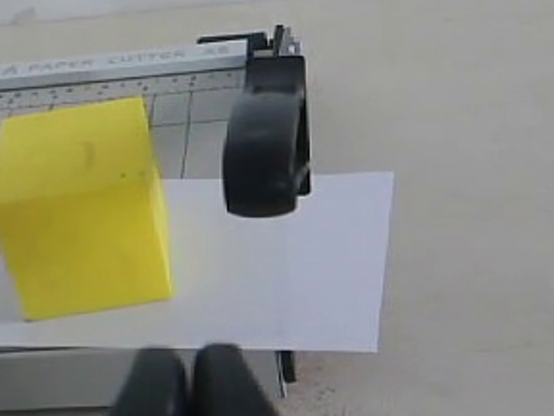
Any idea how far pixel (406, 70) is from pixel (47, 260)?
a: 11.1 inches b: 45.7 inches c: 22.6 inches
a
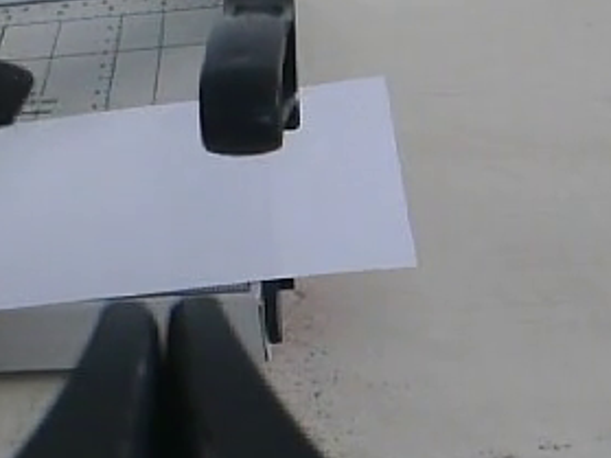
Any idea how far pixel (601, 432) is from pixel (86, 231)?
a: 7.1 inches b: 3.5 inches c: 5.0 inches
a
